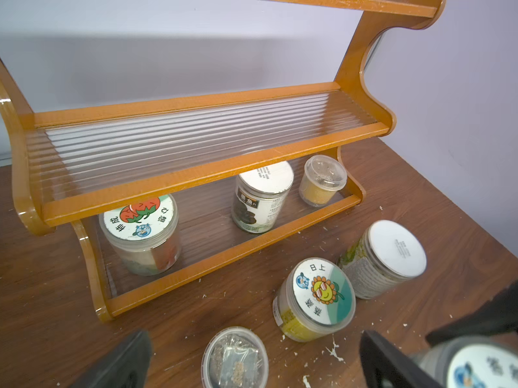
In gripper-forward terms, how far away is the small tub located at (315, 299) from the tips?
Approx. 122 millimeters
Sideways move to line up with the small tub located at (315, 299), please.
74 millimeters right
